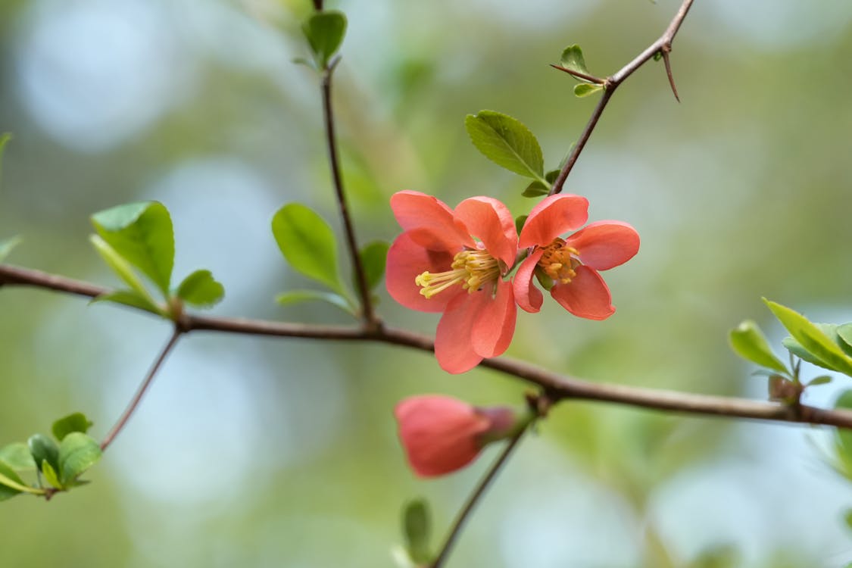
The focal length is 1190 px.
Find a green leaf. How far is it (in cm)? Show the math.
Pixel: (141, 238)
Endpoints: (113, 207), (170, 281)
Apparent size = sqrt((170 - 113)^2 + (281 - 207)^2) = 93 px
Physical size: about 2.8 cm
Distance from the camera = focal length * physical size / apparent size = 1190 * 2.8 / 93 = 35.8 cm
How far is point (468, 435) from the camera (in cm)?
41.6
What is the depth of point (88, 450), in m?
0.321
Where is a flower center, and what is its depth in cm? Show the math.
Pixel: (462, 273)
Endpoints: (416, 285), (498, 262)
Apparent size = sqrt((498 - 416)^2 + (285 - 262)^2) = 85 px
Physical size: about 2.3 cm
Distance from the camera = focal length * physical size / apparent size = 1190 * 2.3 / 85 = 32.2 cm
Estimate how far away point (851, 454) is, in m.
0.400
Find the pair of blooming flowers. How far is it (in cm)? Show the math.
Pixel: (488, 260)
Endpoints: (386, 279), (638, 248)
Apparent size = sqrt((638 - 386)^2 + (279 - 248)^2) = 254 px
Physical size: about 6.5 cm
Distance from the camera = focal length * physical size / apparent size = 1190 * 6.5 / 254 = 30.5 cm
